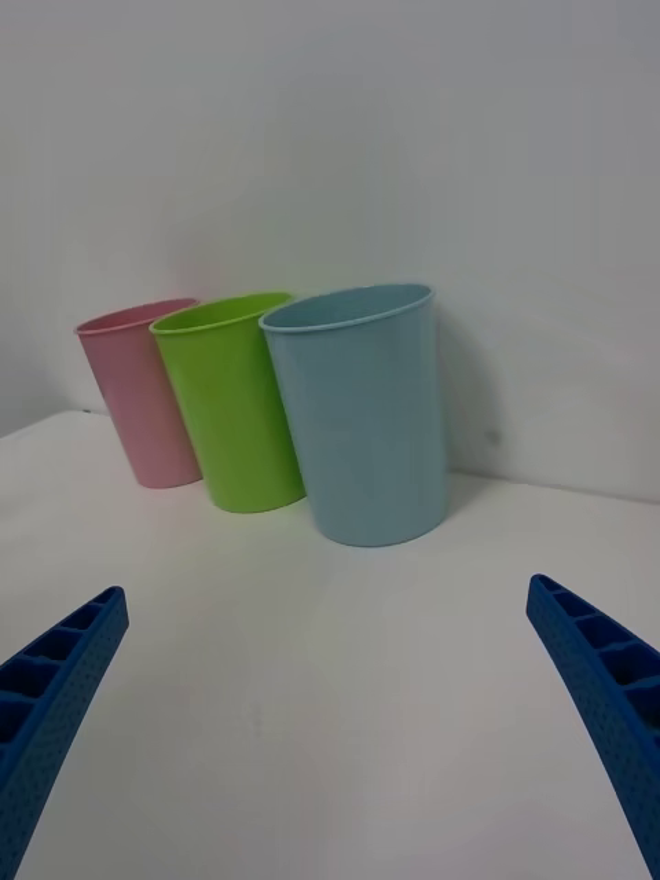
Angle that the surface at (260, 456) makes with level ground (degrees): 90°
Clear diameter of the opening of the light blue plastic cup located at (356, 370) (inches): 6 inches
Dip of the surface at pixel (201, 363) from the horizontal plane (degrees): 86°
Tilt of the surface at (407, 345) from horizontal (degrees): 87°
